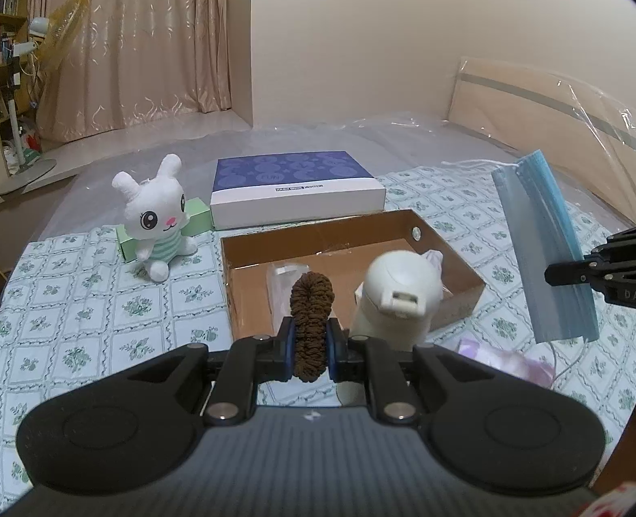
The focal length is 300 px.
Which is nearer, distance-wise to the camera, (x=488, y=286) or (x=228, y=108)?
(x=488, y=286)

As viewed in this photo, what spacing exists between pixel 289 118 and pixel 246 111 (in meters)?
0.232

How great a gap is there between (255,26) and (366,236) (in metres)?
1.102

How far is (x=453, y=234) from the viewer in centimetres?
58.0

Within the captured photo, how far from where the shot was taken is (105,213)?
0.608 meters

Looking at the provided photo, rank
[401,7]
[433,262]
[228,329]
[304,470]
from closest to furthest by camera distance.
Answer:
1. [304,470]
2. [228,329]
3. [433,262]
4. [401,7]

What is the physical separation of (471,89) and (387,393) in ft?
6.328

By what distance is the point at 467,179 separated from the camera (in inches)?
32.89

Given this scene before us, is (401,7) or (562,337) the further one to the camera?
(401,7)

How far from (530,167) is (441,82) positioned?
1711 mm

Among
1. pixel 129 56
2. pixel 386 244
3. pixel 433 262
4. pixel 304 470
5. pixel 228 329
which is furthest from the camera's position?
pixel 129 56

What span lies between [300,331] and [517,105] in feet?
5.596

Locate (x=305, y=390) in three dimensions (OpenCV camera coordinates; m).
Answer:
(-0.014, 0.151, 0.322)

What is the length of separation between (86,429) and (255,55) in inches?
54.44

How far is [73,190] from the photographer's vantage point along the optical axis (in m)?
0.729

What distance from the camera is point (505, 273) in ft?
1.583

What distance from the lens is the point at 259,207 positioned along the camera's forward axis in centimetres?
56.8

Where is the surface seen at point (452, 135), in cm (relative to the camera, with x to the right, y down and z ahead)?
(66.5, -60.0, 129.8)

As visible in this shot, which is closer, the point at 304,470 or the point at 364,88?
the point at 304,470

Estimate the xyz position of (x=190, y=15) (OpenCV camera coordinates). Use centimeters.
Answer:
(-78.1, -150.3, 128.5)

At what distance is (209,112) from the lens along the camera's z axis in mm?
1680

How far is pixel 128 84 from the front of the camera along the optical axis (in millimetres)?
1384

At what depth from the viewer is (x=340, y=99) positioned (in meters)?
1.332
